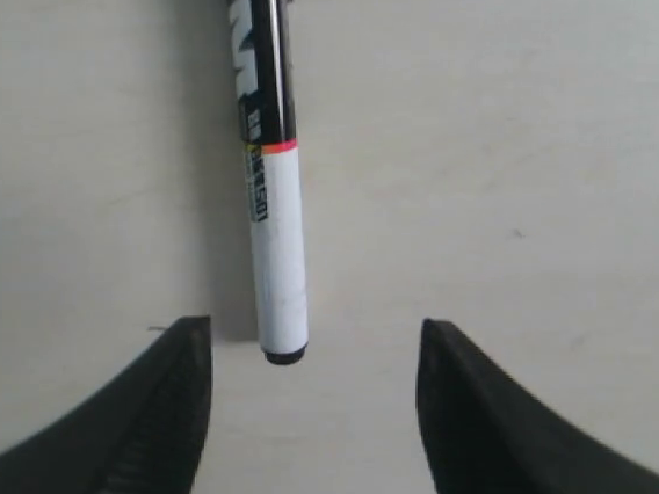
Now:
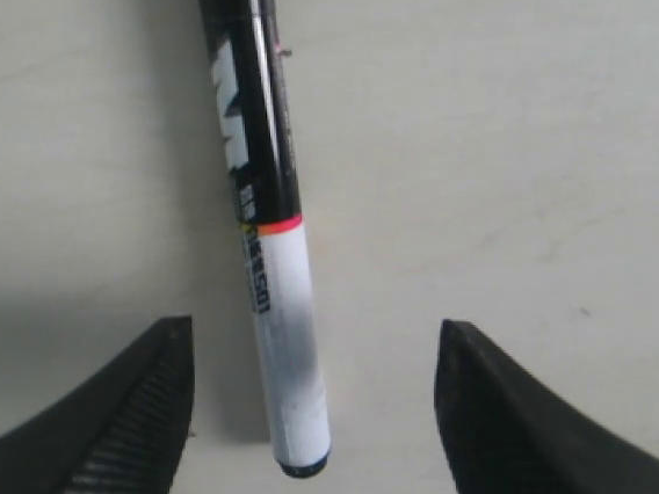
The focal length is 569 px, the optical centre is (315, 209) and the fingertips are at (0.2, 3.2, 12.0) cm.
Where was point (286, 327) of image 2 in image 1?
[280, 234]
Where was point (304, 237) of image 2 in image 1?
[297, 159]
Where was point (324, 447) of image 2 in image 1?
[303, 339]
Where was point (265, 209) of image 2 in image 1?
[268, 131]
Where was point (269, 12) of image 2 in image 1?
out of view
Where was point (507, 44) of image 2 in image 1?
[469, 3]
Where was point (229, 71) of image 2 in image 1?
[245, 10]
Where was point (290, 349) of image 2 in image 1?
[282, 254]
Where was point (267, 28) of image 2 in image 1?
out of view
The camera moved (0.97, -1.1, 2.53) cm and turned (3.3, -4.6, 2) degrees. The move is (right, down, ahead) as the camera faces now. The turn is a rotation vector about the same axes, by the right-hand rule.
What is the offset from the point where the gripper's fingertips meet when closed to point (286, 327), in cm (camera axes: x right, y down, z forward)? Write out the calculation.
In image 1: (280, 234)
Lens distortion: small
Corrected for the turn = (280, 234) rotated by (-3.3, 4.6, -2) degrees = (327, 267)
Parallax in y = 267 - 327 = -60 px
Pixels from centre = 267 - 209 = 58 px
Depth = (focal length * move down - pixels from centre * move ahead) / parallax = (569 * (-1.1) - 58 * 2.53) / (-60) = (-625.9 - 146.74) / (-60) = -772.64 / (-60) = 12.9 cm
Right of the camera = (x - centre x) * depth / focal length = (286 - 315) * 12.9 / 569 = -0.7 cm
Down from the camera = (y - centre y) * depth / focal length = (327 - 209) * 12.9 / 569 = 2.7 cm
From the fingertips = (right, down, depth) - fingertips = (-0.7, 2.7, 12.9) - (0.2, 3.2, 12.0) = (-0.9, -0.5, 0.9) cm
Between the fingers? maybe
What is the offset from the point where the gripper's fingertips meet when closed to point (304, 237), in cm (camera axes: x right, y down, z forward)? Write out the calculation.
In image 1: (297, 159)
Lens distortion: small
Corrected for the turn = (297, 159) rotated by (-3.3, 4.6, -2) degrees = (342, 192)
Parallax in y = 192 - 237 = -45 px
Pixels from centre = 192 - 209 = -17 px
Depth = (focal length * move down - pixels from centre * move ahead) / parallax = (569 * (-1.1) - (-17) * 2.53) / (-45) = (-625.9 - (-43.01)) / (-45) = -582.89 / (-45) = 13.0 cm
Right of the camera = (x - centre x) * depth / focal length = (304 - 315) * 13.0 / 569 = -0.3 cm
Down from the camera = (y - centre y) * depth / focal length = (237 - 209) * 13.0 / 569 = 0.6 cm
From the fingertips = (right, down, depth) - fingertips = (-0.3, 0.6, 13.0) - (0.2, 3.2, 12.0) = (-0.5, -2.6, 1.0) cm
Between the fingers? no
